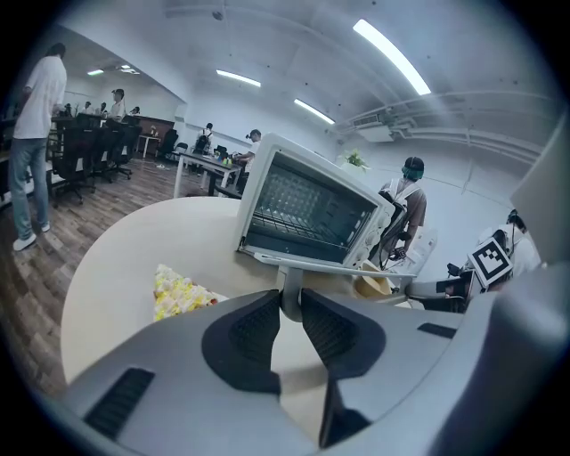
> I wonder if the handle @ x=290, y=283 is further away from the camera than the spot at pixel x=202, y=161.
no
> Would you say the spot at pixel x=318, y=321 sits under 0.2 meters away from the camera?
yes
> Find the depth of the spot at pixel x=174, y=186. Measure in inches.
83.6 inches
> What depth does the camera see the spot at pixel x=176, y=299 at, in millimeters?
103 millimeters
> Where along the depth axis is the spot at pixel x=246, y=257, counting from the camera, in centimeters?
31.3 centimeters
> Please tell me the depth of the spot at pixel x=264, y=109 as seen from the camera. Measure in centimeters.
335.0 centimeters
